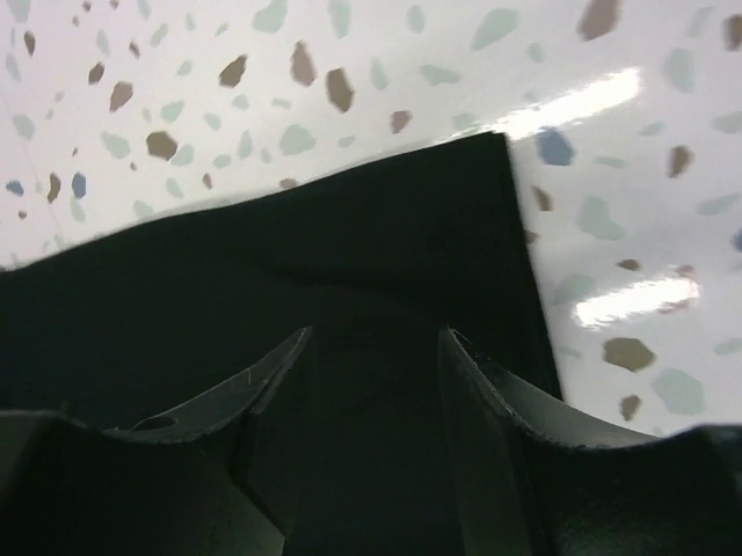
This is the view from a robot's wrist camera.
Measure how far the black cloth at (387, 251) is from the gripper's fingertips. 8.5 centimetres
